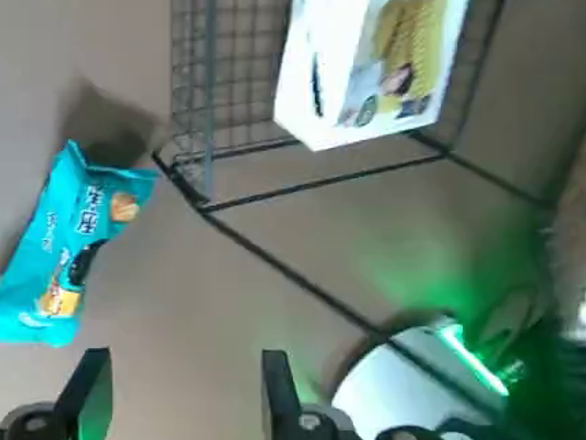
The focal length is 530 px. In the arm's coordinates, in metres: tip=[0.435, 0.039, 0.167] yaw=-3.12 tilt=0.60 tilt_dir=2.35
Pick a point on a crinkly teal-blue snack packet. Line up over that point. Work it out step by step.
Crinkly teal-blue snack packet: at (59, 252)
Where the gripper would land: (89, 182)
Offset right in the picture ≈ -0.020 m
Offset up in the picture ≈ -0.036 m
Picture right, in the arm's axes = (cos(yaw), sin(yaw)) = (cos(-3.12), sin(-3.12)) = (-1.000, -0.022)
Picture up, in the arm's axes = (-sin(yaw), cos(yaw)) = (0.022, -1.000)
Move = offset right × picture right + offset up × picture up = -0.020 × (-1.000, -0.022) + (-0.036) × (0.022, -1.000) = (0.019, 0.036) m
New position = tip + move = (0.435, 0.039) + (0.019, 0.036) = (0.454, 0.075) m
Distance to move = √(0.019² + 0.036²) = 0.041 m
Already lined up (within 0.02 m)? 0.041 ≥ 0.02, so no
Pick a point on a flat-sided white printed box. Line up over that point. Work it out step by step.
Flat-sided white printed box: at (395, 34)
Where the gripper would land: (89, 182)
Offset right in the picture ≈ 0.156 m
Offset up in the picture ≈ 0.056 m
Picture right, in the arm's axes = (cos(yaw), sin(yaw)) = (cos(-3.12), sin(-3.12)) = (-1.000, -0.022)
Picture up, in the arm's axes = (-sin(yaw), cos(yaw)) = (0.022, -1.000)
Move = offset right × picture right + offset up × picture up = 0.156 × (-1.000, -0.022) + 0.056 × (0.022, -1.000) = (-0.155, -0.059) m
New position = tip + move = (0.435, 0.039) + (-0.155, -0.059) = (0.280, -0.020) m
Distance to move = √((-0.155)² + (-0.059)²) = 0.166 m
Already lined up (within 0.02 m)? 0.166 ≥ 0.02, so no
